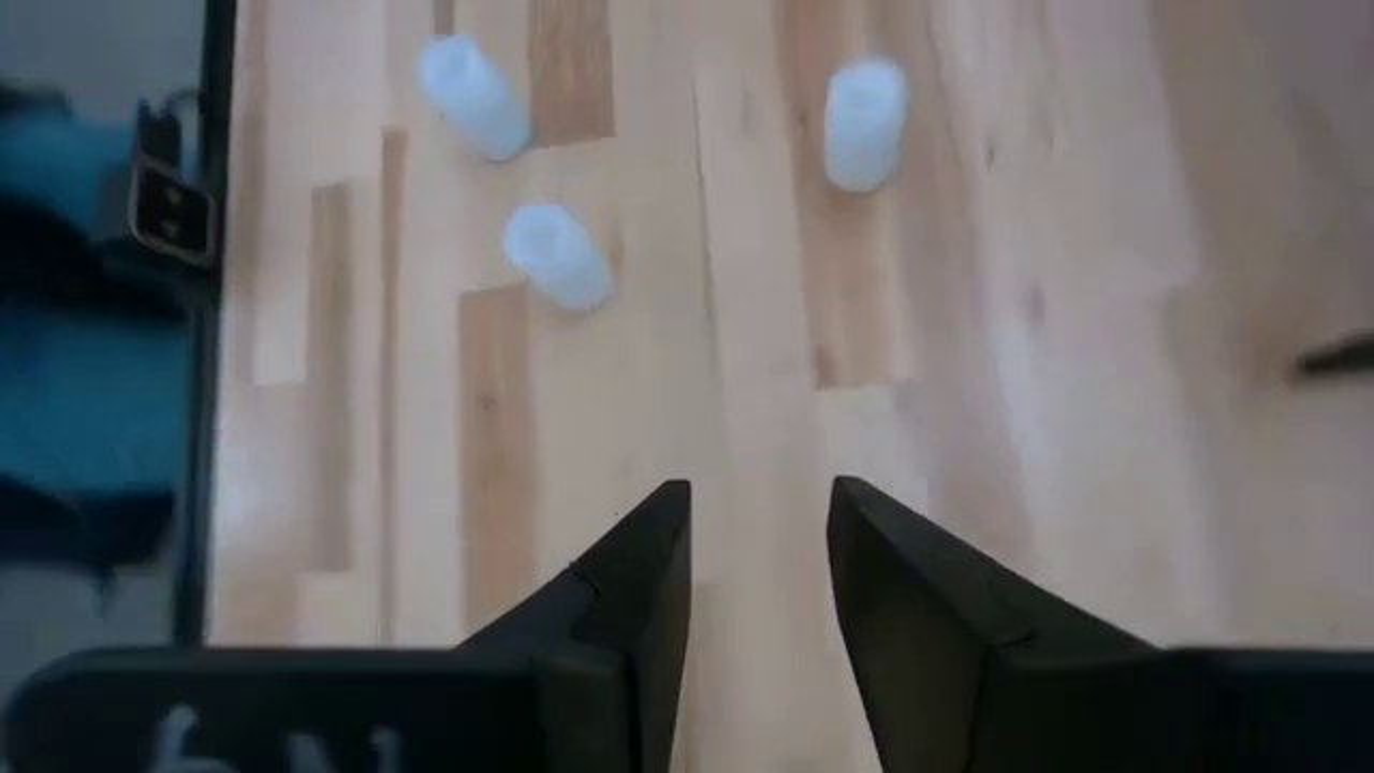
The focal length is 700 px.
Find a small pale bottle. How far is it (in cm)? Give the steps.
Pixel: (546, 239)
Edge pixels: (514, 213), (604, 302)
Size in the image = √((604 − 514)² + (302 − 213)²) = 127 px
Actual size ≈ 6.0 cm
Depth = focal length × actual size ÷ size in the image = 700 × 6.0 ÷ 127 = 33.1 cm
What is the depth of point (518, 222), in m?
0.310
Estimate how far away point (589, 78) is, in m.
0.384
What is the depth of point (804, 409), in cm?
33.2
